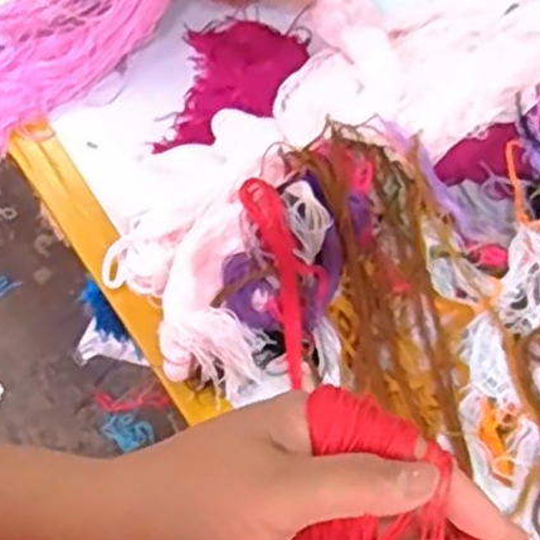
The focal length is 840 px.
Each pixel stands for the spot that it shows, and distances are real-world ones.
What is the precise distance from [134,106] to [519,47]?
1.181 feet

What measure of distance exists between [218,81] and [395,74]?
0.166 metres

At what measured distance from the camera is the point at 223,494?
283 millimetres

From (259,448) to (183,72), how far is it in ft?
2.010

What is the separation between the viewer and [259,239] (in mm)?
714

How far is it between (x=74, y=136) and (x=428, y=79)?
329 millimetres

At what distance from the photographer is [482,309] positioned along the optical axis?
714 mm

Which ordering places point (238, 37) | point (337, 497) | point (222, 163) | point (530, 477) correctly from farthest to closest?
point (238, 37) > point (222, 163) > point (530, 477) > point (337, 497)

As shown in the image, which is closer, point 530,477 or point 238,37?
point 530,477

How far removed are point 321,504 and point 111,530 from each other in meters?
0.075

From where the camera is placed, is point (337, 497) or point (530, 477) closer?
point (337, 497)

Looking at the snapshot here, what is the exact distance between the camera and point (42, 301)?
4.668 feet

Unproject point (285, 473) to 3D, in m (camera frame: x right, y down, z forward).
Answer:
(0.005, 0.071, 0.287)

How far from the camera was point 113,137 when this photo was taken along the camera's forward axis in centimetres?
81.8

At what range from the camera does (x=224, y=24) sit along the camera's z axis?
87.9 centimetres

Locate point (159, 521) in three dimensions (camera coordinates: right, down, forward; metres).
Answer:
(-0.038, 0.087, 0.282)

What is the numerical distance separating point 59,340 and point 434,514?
117.7 centimetres

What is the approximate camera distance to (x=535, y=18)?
2.797 ft

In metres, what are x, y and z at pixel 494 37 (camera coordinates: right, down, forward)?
(0.206, -0.210, 0.832)

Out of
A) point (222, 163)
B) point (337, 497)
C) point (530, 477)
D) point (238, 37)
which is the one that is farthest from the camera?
point (238, 37)

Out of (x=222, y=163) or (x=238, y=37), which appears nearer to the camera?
(x=222, y=163)

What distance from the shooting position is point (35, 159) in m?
0.804

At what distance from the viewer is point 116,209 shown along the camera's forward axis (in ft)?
2.499
